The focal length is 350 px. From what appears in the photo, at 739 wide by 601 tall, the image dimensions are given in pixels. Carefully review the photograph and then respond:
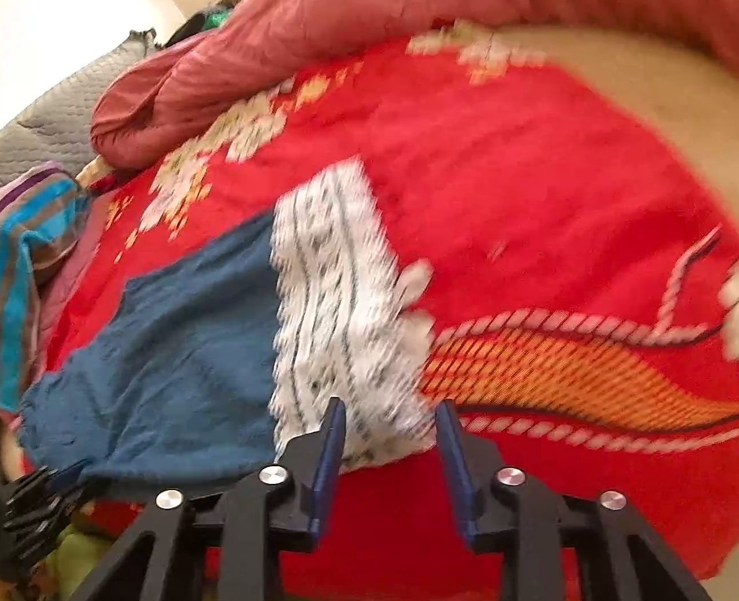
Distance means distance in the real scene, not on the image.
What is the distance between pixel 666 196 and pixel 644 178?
0.065 ft

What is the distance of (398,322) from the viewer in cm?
17.5

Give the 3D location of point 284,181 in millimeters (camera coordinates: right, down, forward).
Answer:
(-90, -125, 344)

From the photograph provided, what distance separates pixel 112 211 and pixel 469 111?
2.683 feet

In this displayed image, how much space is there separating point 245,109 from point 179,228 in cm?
33.2

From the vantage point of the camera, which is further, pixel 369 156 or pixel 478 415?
pixel 369 156

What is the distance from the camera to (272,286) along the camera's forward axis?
228 millimetres

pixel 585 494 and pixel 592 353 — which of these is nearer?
pixel 585 494

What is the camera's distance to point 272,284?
228 mm

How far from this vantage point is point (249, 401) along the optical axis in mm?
178

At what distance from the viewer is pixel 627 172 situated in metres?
0.17

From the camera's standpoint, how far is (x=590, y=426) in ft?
0.37

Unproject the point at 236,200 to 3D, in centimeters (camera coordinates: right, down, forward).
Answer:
(-15.3, -11.6, 36.9)

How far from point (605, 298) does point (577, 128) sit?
157 millimetres

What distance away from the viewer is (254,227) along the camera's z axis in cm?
27.5

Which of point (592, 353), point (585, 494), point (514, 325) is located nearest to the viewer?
point (585, 494)

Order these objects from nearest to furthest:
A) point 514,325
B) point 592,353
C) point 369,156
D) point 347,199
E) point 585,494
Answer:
point 585,494, point 592,353, point 514,325, point 347,199, point 369,156

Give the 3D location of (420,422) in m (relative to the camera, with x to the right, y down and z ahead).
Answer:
(0.022, 0.052, 0.140)

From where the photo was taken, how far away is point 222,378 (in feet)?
0.63

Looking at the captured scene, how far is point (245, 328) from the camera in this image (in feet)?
0.72

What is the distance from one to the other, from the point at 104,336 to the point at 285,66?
0.55 m

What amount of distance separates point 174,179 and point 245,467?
1.855ft

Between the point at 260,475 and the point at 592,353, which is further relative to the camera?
the point at 592,353
